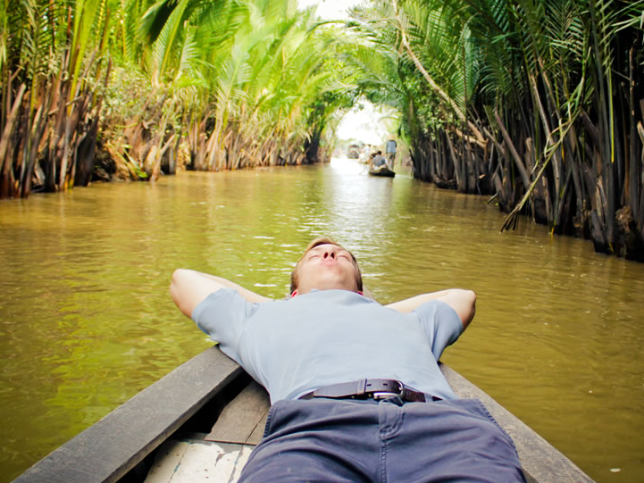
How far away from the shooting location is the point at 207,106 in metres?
18.8

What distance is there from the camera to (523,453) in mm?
1300

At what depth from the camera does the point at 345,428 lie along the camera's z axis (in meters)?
1.23

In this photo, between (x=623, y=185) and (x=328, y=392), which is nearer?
(x=328, y=392)

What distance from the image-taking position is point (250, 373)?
5.67ft

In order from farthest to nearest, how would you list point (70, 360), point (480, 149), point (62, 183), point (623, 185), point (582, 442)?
point (480, 149), point (62, 183), point (623, 185), point (70, 360), point (582, 442)

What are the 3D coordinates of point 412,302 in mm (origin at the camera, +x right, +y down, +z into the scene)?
(335, 223, 2084)

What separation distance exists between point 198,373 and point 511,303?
263 centimetres

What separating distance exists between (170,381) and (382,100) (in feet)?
68.0

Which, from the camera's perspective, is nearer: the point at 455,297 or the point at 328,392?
the point at 328,392

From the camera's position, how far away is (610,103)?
16.4 ft

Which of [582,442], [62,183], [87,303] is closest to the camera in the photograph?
[582,442]

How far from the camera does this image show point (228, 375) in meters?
1.75

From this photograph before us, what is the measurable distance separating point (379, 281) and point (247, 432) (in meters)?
2.73

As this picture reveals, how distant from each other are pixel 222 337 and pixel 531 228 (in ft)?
22.7

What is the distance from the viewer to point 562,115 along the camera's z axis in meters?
6.36

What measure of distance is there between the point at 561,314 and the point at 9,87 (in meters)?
6.70

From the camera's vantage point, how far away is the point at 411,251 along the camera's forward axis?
5.62 m

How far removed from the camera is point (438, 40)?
33.9 feet

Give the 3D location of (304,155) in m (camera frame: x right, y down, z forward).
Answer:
(-1.26, -6.39, 42.41)

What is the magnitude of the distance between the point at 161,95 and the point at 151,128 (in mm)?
821

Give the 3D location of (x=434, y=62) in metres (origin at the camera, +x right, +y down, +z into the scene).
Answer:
(2.30, -3.66, 11.34)

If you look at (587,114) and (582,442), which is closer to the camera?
(582,442)
